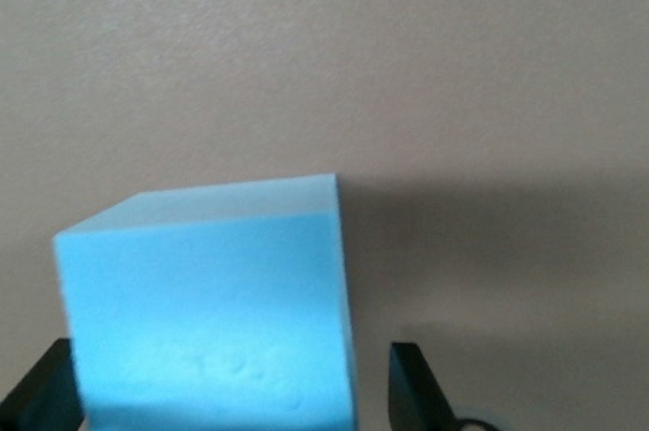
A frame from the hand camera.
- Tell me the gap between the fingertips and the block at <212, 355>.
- 5 cm
